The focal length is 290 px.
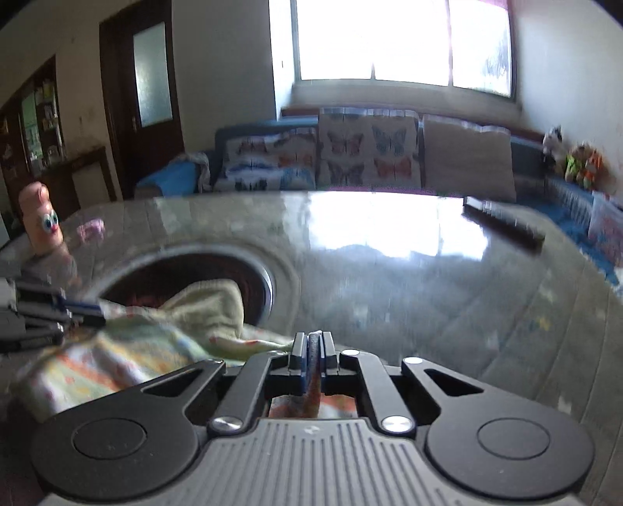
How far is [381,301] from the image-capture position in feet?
0.905

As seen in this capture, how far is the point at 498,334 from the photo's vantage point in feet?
0.732

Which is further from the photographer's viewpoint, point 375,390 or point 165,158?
point 165,158

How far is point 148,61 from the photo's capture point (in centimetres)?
181.4

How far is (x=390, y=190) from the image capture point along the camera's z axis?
1.557 meters

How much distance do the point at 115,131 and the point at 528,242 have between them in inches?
115.77

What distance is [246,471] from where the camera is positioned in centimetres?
4.1

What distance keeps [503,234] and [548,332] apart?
0.716ft

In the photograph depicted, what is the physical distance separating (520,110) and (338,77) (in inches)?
66.21

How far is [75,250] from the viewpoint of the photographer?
1.367 feet

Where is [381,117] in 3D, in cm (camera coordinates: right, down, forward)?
(39.6, -87.1, 146.5)

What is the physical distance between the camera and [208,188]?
161.8 centimetres

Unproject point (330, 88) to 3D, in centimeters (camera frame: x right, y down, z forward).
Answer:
(15.2, -151.2, 208.1)

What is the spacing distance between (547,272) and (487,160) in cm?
145.6

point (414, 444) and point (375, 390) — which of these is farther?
point (375, 390)

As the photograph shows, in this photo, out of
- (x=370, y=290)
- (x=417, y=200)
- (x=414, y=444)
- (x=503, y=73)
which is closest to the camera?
(x=414, y=444)

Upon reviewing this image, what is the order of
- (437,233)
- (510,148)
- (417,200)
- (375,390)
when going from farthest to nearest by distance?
(510,148)
(417,200)
(437,233)
(375,390)

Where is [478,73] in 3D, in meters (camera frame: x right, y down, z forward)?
(1.477, -1.745, 1.814)

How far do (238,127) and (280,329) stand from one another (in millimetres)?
1841

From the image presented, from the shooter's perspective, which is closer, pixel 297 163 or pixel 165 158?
pixel 297 163

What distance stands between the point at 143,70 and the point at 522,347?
3084 millimetres

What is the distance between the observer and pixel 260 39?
1469 millimetres

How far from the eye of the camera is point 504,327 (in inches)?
9.04
